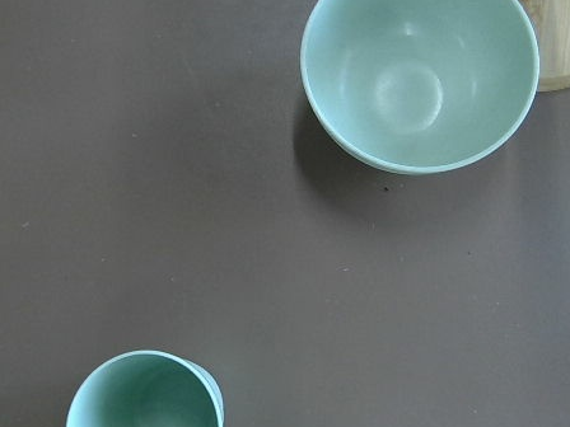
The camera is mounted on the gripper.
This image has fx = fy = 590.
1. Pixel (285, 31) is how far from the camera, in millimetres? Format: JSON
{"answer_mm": 403}
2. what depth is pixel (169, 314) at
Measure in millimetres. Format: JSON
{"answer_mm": 369}
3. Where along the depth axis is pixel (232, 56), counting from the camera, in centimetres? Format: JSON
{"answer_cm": 40.1}
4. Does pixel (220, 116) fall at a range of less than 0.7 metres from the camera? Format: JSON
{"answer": true}
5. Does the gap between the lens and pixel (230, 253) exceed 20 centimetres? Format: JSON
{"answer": true}
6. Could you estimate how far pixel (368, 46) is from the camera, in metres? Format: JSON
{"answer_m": 0.382}
